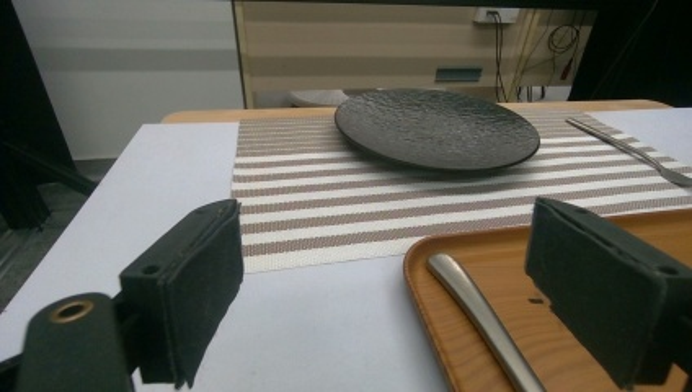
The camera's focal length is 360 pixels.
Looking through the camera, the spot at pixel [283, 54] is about 134.3 centimetres away.
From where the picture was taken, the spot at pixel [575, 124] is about 43.9 centimetres away.
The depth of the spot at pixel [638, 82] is 125.6 centimetres.
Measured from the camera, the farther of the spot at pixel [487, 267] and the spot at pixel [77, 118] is the spot at pixel [77, 118].
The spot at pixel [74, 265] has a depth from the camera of 21.2 centimetres.
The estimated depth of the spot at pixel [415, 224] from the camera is 25.9 centimetres.
